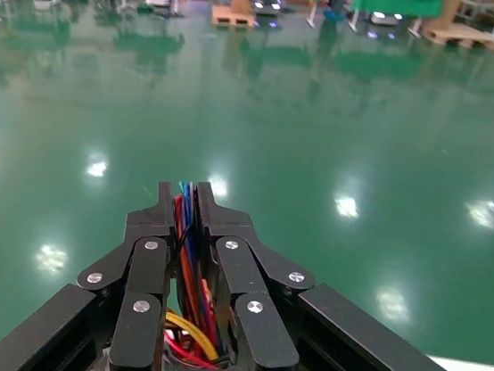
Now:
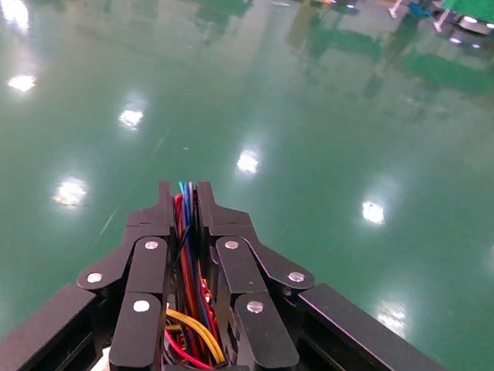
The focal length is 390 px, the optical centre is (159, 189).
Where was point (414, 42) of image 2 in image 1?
[337, 44]
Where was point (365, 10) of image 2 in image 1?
[286, 25]
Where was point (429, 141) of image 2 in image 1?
[376, 129]
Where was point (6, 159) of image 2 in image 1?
out of view
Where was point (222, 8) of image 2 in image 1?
[157, 51]
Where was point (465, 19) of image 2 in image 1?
[375, 15]
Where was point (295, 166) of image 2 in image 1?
[259, 181]
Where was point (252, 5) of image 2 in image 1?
[184, 43]
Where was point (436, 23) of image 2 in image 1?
[351, 24]
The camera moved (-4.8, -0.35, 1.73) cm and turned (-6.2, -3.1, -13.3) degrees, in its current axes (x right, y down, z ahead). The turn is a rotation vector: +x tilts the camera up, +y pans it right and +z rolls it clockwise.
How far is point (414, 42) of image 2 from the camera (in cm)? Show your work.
Match in image 1: (337, 44)
Lens distortion: small
Corrected for the turn = (337, 44) rotated by (6.2, 3.1, 13.3) degrees = (407, 41)
Parallax in x = 407 - 414 = -7 px, too small to triangulate
Estimated depth: about 432.5 cm
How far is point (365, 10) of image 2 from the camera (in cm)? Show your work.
Match in image 1: (286, 25)
Lens distortion: small
Corrected for the turn = (286, 25) rotated by (6.2, 3.1, 13.3) degrees = (359, 8)
Parallax in x = 359 - 365 = -6 px, too small to triangulate
Estimated depth: about 495.6 cm
